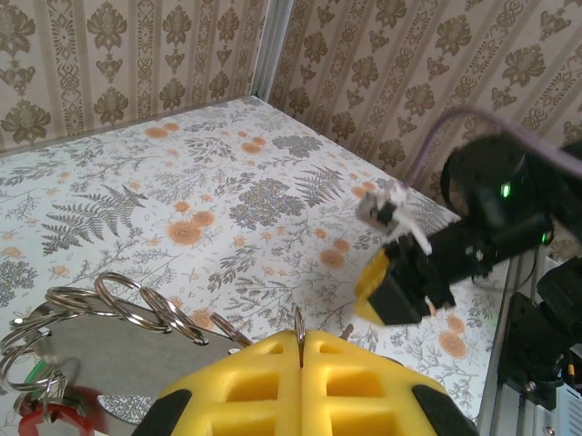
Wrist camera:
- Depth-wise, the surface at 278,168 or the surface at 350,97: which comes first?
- the surface at 278,168
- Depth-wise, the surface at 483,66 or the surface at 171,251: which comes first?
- the surface at 171,251
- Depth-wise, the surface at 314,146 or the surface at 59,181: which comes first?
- the surface at 59,181
